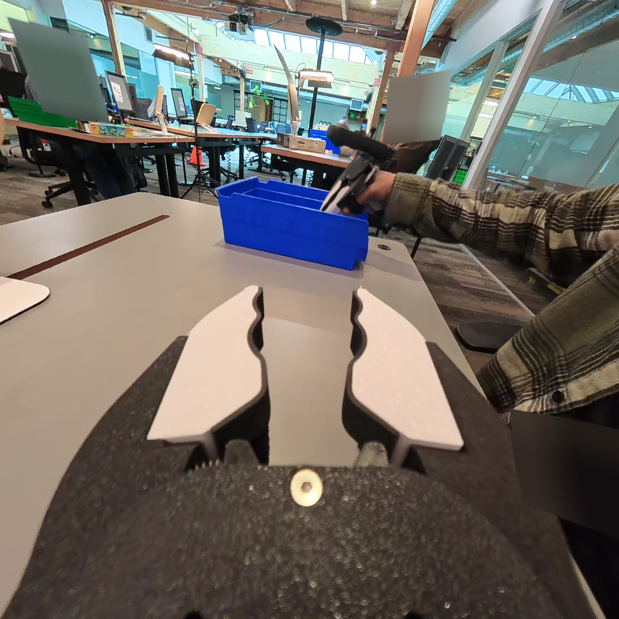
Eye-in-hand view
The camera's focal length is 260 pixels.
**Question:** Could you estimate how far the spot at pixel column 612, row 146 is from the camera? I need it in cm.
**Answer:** About 244.5 cm.

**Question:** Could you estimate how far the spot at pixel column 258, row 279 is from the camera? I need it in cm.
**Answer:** About 42.7 cm.

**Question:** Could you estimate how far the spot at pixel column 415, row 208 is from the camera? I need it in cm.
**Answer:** About 47.7 cm.

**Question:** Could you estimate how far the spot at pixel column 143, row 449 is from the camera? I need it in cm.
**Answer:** About 5.8 cm.

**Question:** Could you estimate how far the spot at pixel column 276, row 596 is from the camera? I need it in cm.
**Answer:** About 3.8 cm.

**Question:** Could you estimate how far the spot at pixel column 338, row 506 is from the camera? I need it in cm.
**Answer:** About 4.7 cm.

